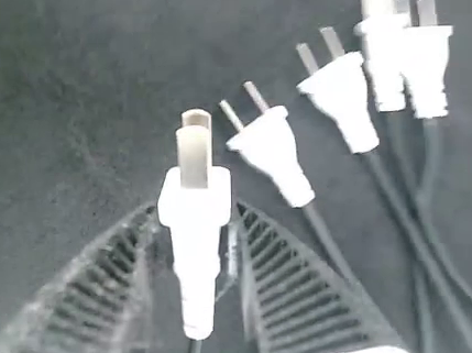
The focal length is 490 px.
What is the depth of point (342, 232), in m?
0.20
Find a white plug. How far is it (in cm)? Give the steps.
Location: (338, 88)
Edge pixels: (320, 110), (362, 73)
Apparent size = √((362 − 320)² + (110 − 73)²) = 56 px
Actual size ≈ 2.3 cm
Distance from the camera = focal length × actual size ÷ apparent size = 490 × 2.3 ÷ 56 = 20.1 cm
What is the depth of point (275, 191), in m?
0.20
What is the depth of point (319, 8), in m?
0.20
